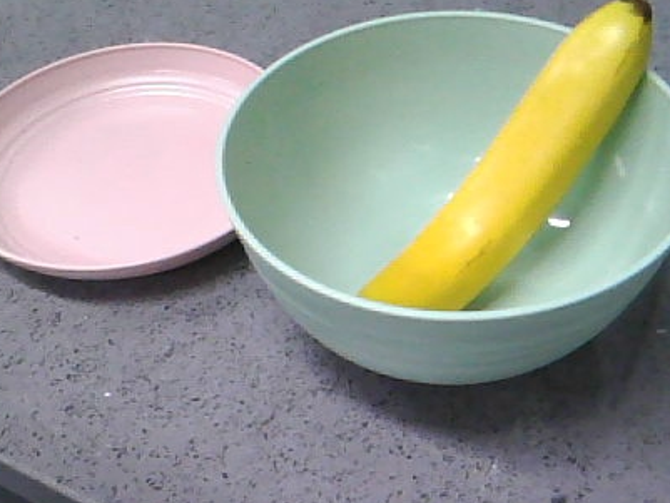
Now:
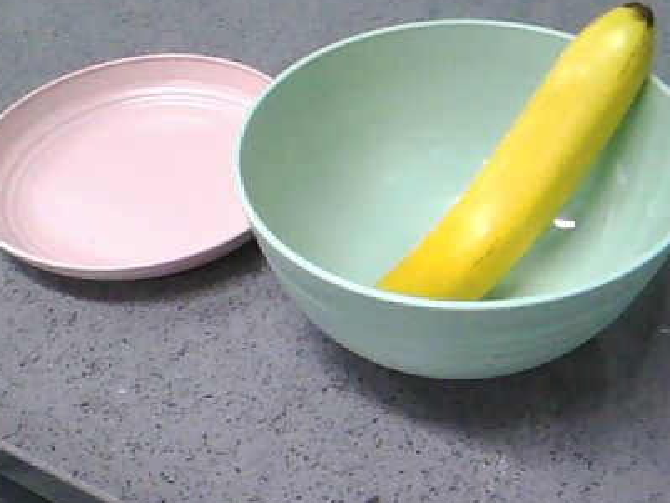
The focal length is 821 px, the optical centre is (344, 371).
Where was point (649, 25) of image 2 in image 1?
[646, 20]
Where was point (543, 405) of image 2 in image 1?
[536, 408]
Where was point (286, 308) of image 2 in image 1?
[274, 308]
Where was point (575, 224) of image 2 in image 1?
[570, 223]
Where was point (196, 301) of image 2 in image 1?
[183, 300]
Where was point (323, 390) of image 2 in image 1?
[312, 393]
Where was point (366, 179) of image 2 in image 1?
[357, 174]
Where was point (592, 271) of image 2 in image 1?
[587, 270]
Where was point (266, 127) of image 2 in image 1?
[252, 124]
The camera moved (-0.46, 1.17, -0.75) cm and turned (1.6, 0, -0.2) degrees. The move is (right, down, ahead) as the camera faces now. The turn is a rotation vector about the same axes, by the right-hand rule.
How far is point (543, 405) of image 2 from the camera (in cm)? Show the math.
In image 1: (536, 408)
Lens distortion: small
Without the rotation = (536, 408) rotated by (-1.6, 0, 0.2) degrees = (536, 432)
Parallax in y = 432 - 405 = 27 px
Pixels from centre = 432 - 371 = 61 px
Depth = (focal length × move down - pixels from centre × move ahead) / parallax = (821 × 1.17 - 61 × (-0.75)) / 27 = (960.57 - (-45.75)) / 27 = 1006.32 / 27 = 37.3 cm
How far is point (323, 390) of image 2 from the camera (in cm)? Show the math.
In image 1: (312, 393)
Lens distortion: small
Without the rotation = (312, 393) rotated by (-1.6, 0, 0.2) degrees = (312, 416)
Parallax in y = 416 - 390 = 26 px
Pixels from centre = 416 - 371 = 45 px
Depth = (focal length × move down - pixels from centre × move ahead) / parallax = (821 × 1.17 - 45 × (-0.75)) / 26 = (960.57 - (-33.75)) / 26 = 994.32 / 26 = 38.2 cm
